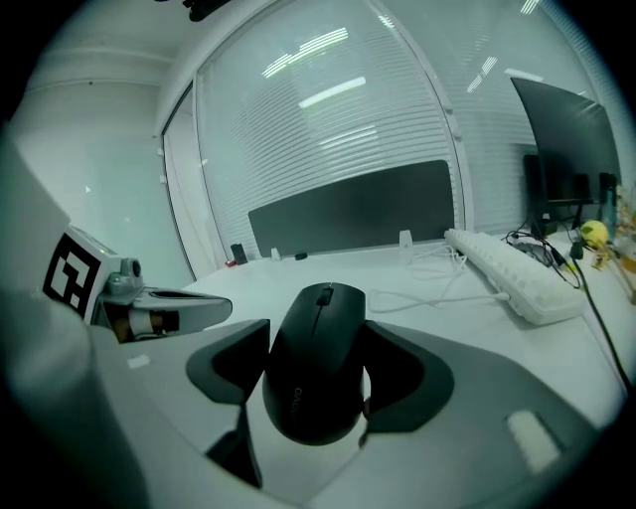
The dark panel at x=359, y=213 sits 0.464 m from the camera.
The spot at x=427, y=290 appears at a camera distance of 0.226 m.
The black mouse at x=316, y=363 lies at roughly 0.078 m from the camera.
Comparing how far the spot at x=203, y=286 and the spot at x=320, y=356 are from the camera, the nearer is the spot at x=320, y=356.
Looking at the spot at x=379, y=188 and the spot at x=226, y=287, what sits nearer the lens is the spot at x=379, y=188.
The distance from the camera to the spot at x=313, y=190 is 0.499 m.
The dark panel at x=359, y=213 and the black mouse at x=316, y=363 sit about 0.449 m from each other.
